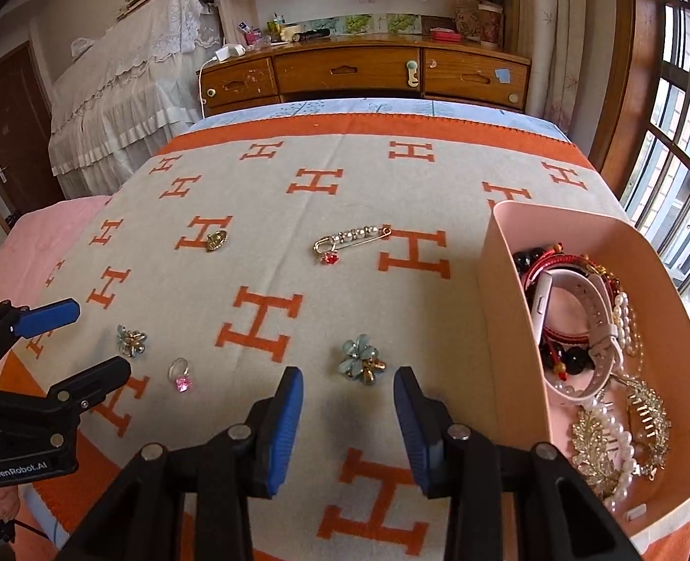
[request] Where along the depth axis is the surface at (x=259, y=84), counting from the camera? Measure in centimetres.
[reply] I'd estimate 88.7 centimetres.
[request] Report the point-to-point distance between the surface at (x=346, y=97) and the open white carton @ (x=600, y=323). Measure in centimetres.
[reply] I can't answer that: there isn't an open white carton in the photo.
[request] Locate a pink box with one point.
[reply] (x=504, y=302)
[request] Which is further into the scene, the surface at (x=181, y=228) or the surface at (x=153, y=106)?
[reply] The surface at (x=153, y=106) sits farther back.
